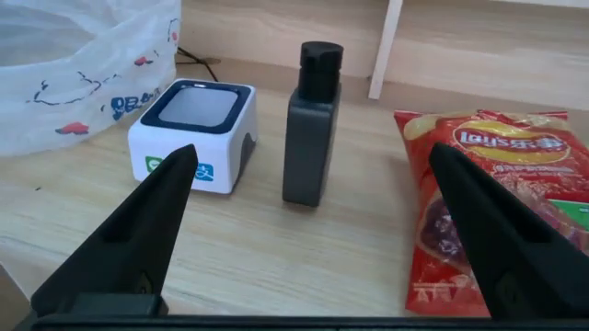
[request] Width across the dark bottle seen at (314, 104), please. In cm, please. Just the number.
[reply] 3.5
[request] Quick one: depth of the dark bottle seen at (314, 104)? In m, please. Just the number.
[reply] 0.215
